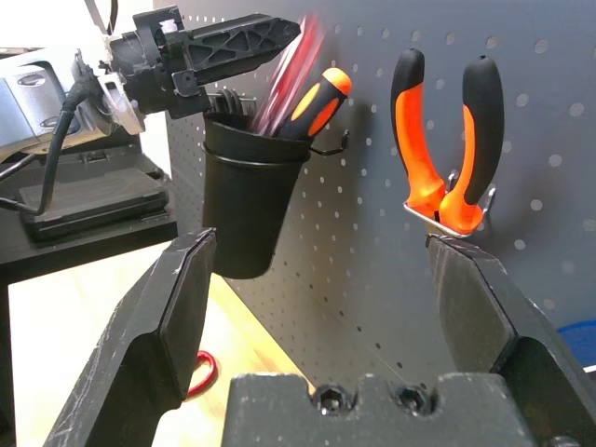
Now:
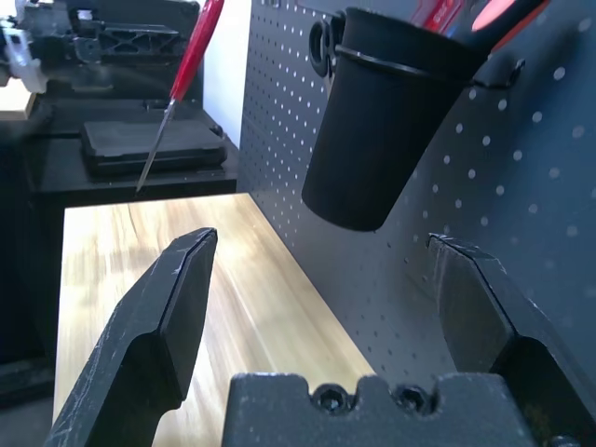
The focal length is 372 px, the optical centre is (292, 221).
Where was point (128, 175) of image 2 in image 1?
[71, 235]
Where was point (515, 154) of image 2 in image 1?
[358, 199]
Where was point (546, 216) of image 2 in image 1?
[384, 245]
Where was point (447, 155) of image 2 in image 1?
[319, 201]
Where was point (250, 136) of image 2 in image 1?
[180, 185]
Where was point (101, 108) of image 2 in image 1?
[37, 169]
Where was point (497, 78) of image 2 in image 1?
[332, 145]
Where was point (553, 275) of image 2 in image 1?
[397, 288]
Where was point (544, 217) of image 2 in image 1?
[383, 245]
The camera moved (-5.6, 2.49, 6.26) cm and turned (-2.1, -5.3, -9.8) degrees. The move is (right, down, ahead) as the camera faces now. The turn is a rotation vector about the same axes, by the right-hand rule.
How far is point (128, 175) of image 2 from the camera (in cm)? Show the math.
Match in image 1: (71, 235)
Lens distortion: small
Corrected for the turn = (71, 235) rotated by (2.1, 5.3, 9.8) degrees = (117, 188)
Shift in y = 188 - 175 = 13 px
Pixels from centre = 188 - 221 = -33 px
Depth = (focal length · move down - pixels from centre · move ahead) / shift = (372 · 2.49 - (-33) · 6.26) / 13 = (926.28 - (-206.58)) / 13 = 1132.86 / 13 = 87.1 cm
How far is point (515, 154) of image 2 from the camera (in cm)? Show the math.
Match in image 1: (358, 199)
Lens distortion: small
Corrected for the turn = (358, 199) rotated by (2.1, 5.3, 9.8) degrees = (398, 200)
Shift in x = 398 - 515 = -117 px
Pixels from centre = 398 - 292 = 106 px
Depth = (focal length · move right - pixels from centre · move ahead) / shift = (372 · (-5.6) - 106 · 6.26) / (-117) = (-2083.2 - 663.56) / (-117) = -2746.76 / (-117) = 23.5 cm
